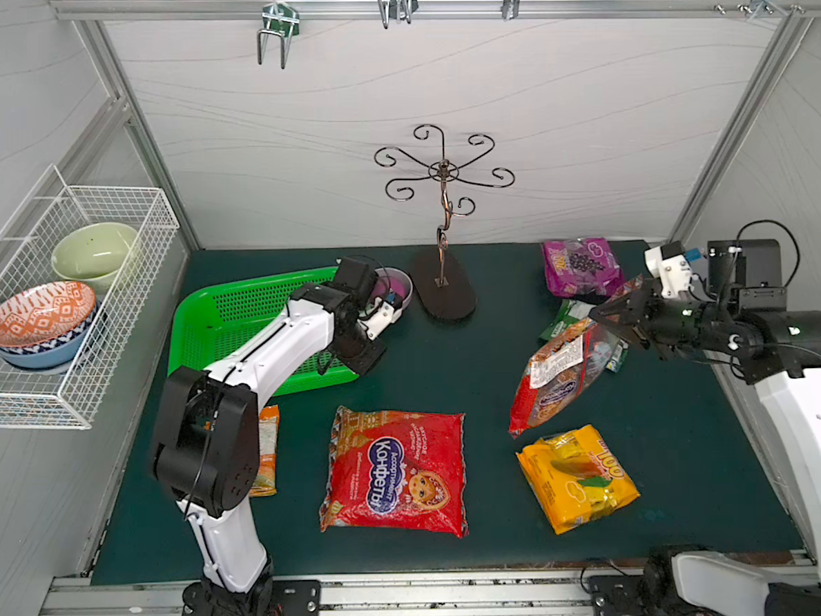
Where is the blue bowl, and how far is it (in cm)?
(56, 353), 58.0 cm
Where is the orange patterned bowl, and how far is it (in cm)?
(32, 314), 64.3 cm
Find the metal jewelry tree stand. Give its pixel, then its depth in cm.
(443, 282), 114.5 cm
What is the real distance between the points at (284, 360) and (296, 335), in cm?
3.7
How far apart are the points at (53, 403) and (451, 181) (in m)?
0.668
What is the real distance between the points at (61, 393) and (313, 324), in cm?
27.7
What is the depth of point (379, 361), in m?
0.825
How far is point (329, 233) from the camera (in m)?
1.256
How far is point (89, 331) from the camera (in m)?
0.597
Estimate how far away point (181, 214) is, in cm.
116.0
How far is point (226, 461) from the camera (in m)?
0.493
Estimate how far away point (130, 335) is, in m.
0.693
